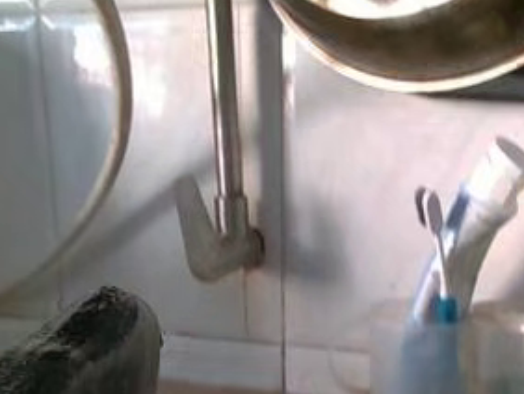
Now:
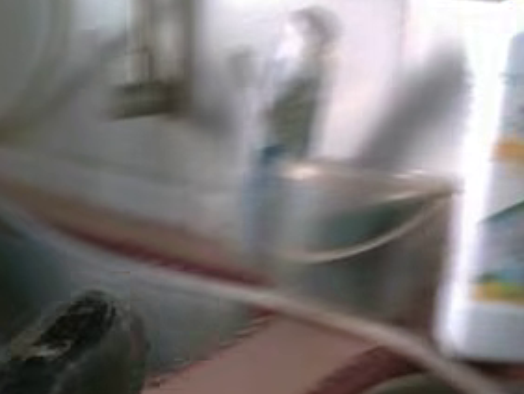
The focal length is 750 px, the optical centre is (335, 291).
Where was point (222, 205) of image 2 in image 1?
[334, 363]
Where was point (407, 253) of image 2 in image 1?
out of view
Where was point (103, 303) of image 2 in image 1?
on the gripper
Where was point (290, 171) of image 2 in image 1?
[518, 326]
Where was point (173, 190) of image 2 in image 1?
[262, 351]
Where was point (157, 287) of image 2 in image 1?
out of view
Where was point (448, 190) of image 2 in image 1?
out of view
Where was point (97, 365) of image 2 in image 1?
on the gripper
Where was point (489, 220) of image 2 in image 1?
out of view
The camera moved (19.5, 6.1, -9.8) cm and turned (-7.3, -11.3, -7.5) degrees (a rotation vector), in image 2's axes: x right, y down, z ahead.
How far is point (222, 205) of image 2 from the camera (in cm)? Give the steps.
In image 1: (334, 363)
Lens distortion: small
Corrected for the turn = (334, 363) rotated by (7.3, 11.3, 7.5) degrees = (480, 277)
Parallax in x = 480 - 222 = 258 px
Pixels from centre = 480 - 335 = 145 px
Depth = (focal length * move right - pixels from centre * move ahead) / parallax = (750 * 19.5 - 145 * (-9.8)) / 258 = (14625 - (-1421)) / 258 = 16046 / 258 = 62.2 cm
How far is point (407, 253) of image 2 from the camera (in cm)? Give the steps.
In image 1: out of view, so can't triangulate
Estimated depth ≈ 44.8 cm
